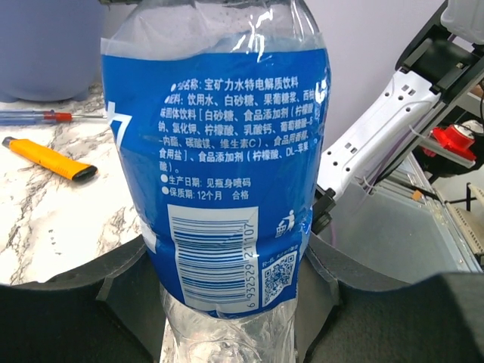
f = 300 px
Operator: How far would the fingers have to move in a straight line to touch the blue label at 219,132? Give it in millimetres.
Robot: 90 millimetres
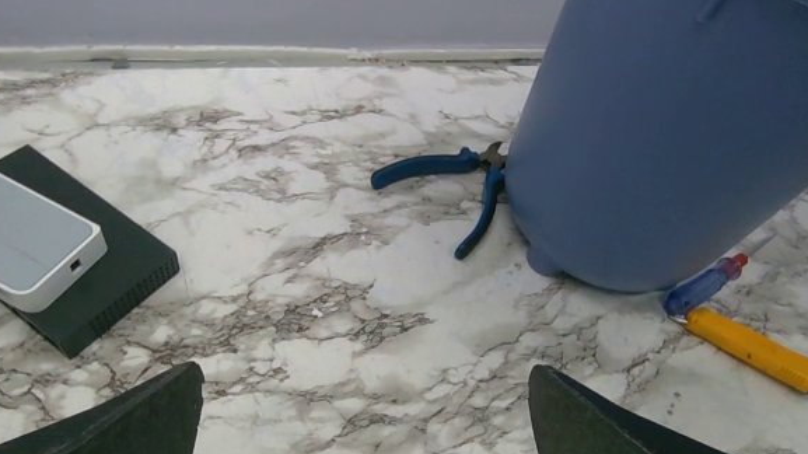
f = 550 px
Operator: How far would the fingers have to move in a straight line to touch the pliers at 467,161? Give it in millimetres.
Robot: 414 millimetres
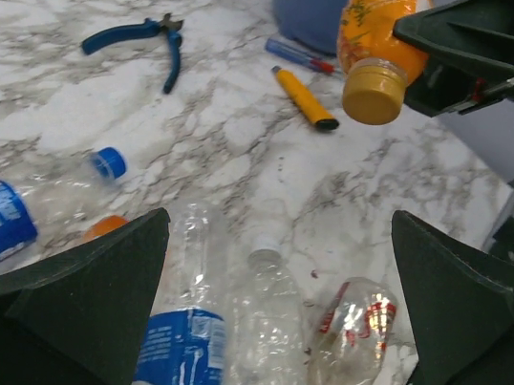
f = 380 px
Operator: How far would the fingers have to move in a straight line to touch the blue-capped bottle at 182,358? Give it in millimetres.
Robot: 163 millimetres
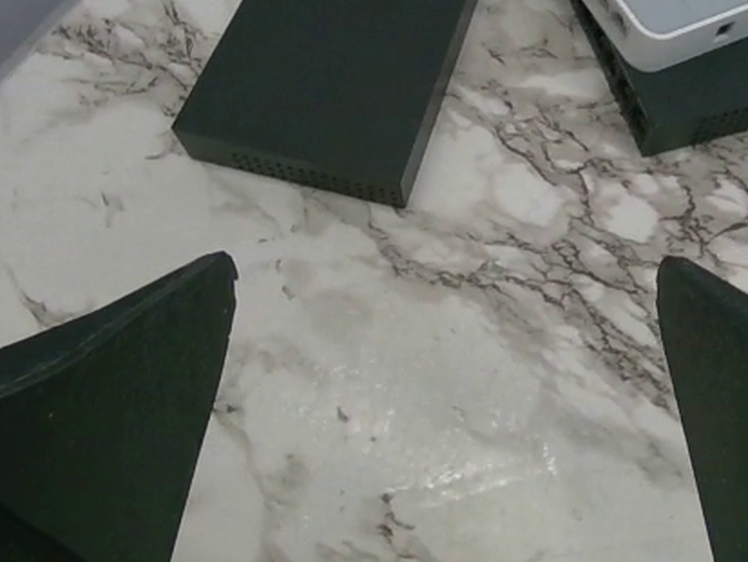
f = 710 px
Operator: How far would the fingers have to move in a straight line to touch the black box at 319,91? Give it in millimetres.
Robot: 171 millimetres
